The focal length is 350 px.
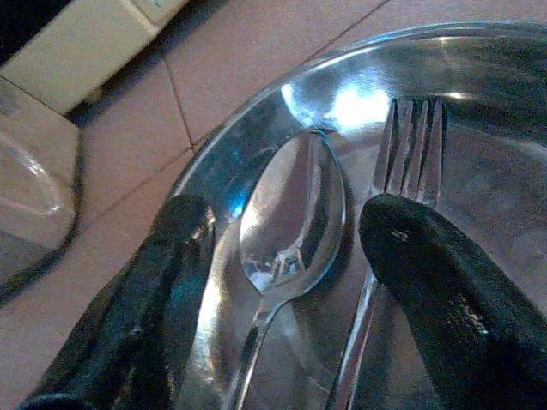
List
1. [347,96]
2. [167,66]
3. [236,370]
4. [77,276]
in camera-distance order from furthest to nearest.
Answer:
1. [167,66]
2. [77,276]
3. [347,96]
4. [236,370]

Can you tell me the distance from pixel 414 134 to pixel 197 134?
0.117 m

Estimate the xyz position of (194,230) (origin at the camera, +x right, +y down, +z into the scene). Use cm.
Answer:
(-1.9, 0.6, 8.3)

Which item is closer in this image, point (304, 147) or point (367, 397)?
point (367, 397)

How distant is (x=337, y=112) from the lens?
5.43 inches

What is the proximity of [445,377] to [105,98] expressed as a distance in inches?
10.78

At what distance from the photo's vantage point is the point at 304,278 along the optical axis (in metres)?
0.115

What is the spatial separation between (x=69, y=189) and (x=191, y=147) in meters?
0.078

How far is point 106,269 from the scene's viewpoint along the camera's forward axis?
0.185 metres

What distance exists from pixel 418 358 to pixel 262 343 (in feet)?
0.161

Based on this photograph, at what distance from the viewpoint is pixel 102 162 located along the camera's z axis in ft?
0.743

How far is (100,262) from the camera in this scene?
0.623 feet

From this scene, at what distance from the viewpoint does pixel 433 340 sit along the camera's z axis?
70mm

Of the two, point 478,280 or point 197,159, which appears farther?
point 197,159

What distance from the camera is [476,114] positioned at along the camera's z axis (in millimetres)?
114

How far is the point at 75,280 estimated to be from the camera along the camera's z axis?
194 millimetres

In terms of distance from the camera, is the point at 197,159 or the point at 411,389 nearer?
the point at 411,389

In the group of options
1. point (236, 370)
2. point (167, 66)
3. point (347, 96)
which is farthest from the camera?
point (167, 66)

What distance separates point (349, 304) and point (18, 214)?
0.550 feet

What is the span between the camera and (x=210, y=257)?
9.6 centimetres

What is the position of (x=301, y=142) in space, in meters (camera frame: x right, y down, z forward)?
(0.011, -0.025, 0.139)

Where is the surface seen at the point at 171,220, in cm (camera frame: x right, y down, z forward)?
(-2.6, 0.4, 8.8)

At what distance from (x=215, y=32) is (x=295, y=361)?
0.207m
